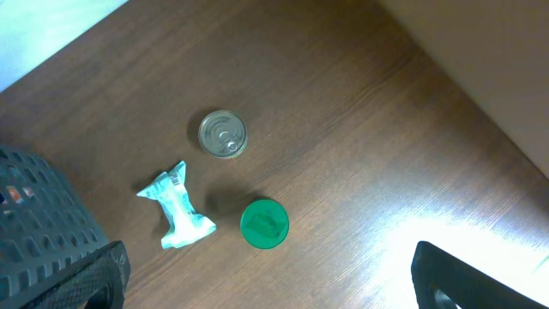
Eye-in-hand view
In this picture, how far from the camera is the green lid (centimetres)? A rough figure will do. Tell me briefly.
The green lid sits about 37 cm away.

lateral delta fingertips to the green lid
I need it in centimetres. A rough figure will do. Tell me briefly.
About 1 cm left, I think.

